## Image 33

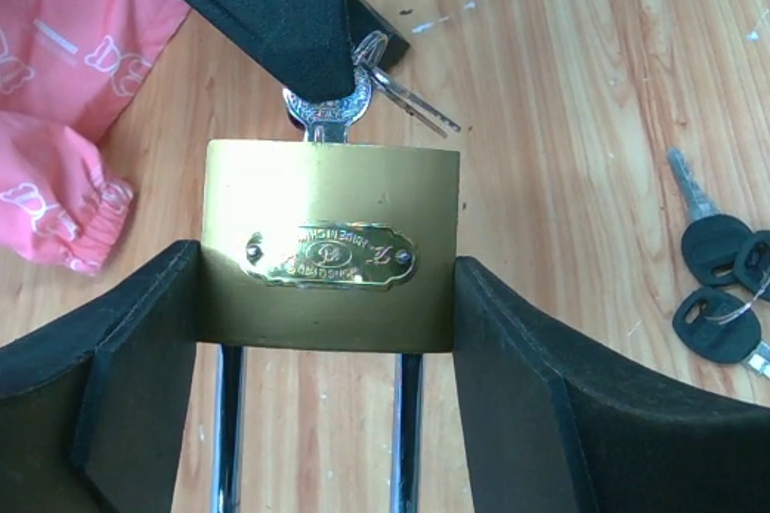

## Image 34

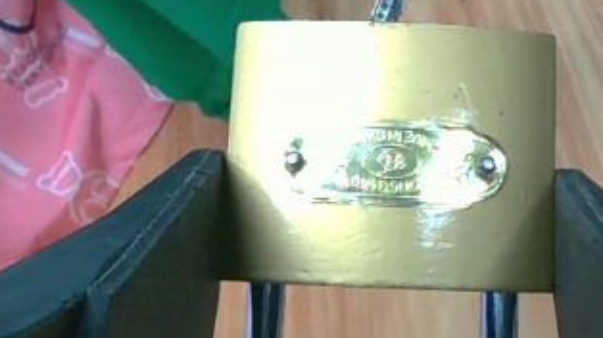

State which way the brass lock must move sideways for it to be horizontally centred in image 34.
left

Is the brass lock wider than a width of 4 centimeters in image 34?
yep

